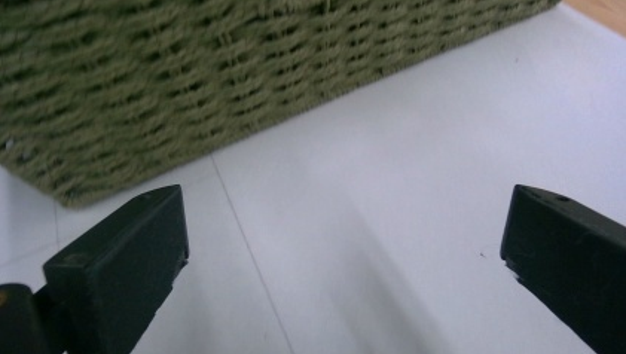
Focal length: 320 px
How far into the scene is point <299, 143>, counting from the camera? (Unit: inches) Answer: approx. 7.8 in
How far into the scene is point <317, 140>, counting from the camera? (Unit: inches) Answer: approx. 7.9 in
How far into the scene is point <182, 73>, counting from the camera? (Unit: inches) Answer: approx. 6.0 in
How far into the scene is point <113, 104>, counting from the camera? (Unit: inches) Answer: approx. 5.9 in
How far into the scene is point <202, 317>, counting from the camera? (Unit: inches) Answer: approx. 5.9 in
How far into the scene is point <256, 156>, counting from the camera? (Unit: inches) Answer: approx. 7.7 in
